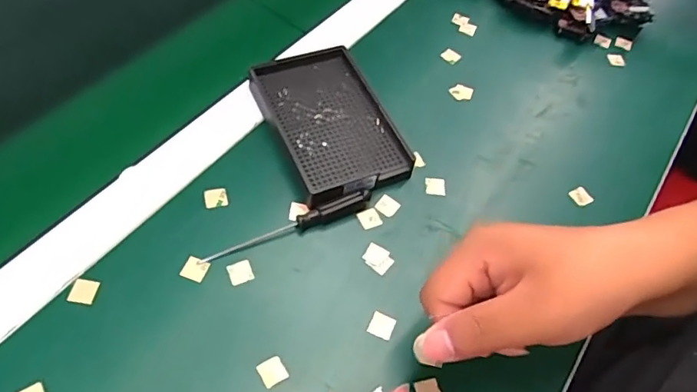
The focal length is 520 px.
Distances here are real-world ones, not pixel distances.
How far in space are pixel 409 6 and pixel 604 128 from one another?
22.9 centimetres

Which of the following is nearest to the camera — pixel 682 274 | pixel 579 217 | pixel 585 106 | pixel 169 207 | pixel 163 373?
pixel 682 274

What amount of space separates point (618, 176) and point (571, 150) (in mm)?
44

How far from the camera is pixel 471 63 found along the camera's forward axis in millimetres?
506

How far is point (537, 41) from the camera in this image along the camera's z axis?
0.533 m

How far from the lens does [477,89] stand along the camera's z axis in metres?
0.485

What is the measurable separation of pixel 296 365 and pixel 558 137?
30.3 centimetres

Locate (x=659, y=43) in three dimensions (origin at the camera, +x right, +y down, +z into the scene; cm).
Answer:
(34.6, -16.9, 57.7)

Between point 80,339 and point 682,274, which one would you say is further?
point 80,339

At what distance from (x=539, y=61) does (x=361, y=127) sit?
216mm

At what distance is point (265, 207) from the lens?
15.42 inches

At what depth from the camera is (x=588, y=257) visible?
27.0 centimetres

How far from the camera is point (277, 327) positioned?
0.342 metres

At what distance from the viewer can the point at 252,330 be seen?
33.9cm

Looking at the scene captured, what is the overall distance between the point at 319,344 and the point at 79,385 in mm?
145

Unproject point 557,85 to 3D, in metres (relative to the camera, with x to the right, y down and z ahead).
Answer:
(0.201, -0.106, 0.498)

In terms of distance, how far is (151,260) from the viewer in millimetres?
357

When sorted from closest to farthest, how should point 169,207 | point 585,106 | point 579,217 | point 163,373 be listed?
point 163,373
point 169,207
point 579,217
point 585,106

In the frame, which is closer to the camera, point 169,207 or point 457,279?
point 457,279

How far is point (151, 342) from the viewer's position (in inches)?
12.88

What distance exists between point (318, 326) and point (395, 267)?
7.0cm

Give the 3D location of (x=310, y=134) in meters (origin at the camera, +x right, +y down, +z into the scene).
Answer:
(-0.030, -0.049, 0.415)

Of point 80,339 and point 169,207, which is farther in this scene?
point 169,207
